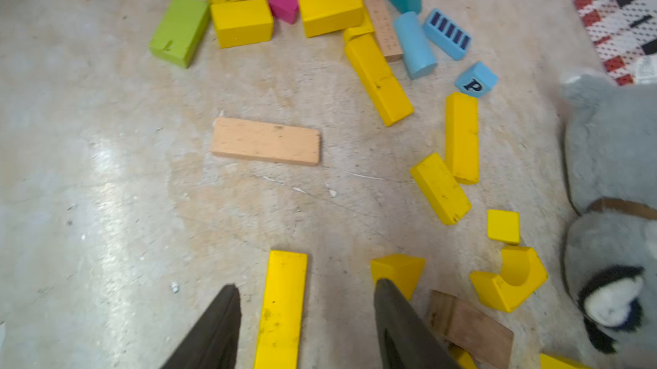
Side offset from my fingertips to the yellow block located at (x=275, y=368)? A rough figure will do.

left: 2 cm

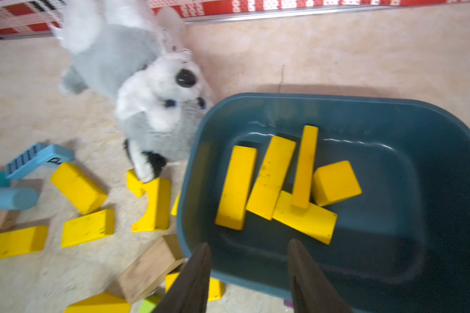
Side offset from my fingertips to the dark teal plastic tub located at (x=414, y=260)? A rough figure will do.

right: 16 cm

